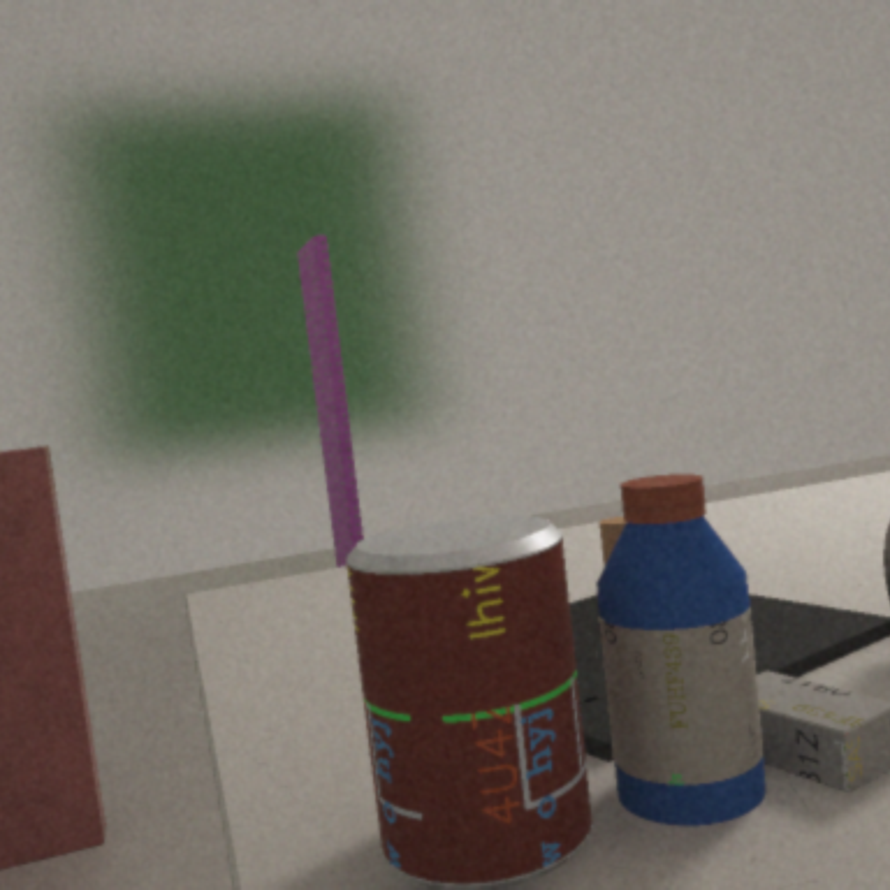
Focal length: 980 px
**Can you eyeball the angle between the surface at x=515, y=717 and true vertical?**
0°

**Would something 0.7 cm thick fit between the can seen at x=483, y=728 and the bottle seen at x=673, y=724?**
Yes

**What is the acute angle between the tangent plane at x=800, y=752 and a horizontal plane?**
90°

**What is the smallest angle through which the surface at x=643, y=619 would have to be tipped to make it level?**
90°

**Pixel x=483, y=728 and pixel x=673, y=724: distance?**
7.3 cm

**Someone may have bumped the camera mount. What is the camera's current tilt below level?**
5°

